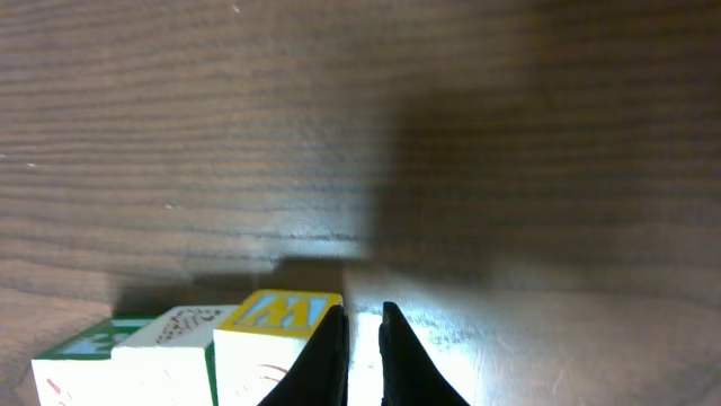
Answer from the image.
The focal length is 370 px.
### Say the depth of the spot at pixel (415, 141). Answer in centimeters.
about 10.9 centimeters

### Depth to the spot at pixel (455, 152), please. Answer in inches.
about 4.2 inches

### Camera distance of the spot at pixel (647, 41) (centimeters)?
about 9.4 centimeters

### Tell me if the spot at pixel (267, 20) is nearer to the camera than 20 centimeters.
yes

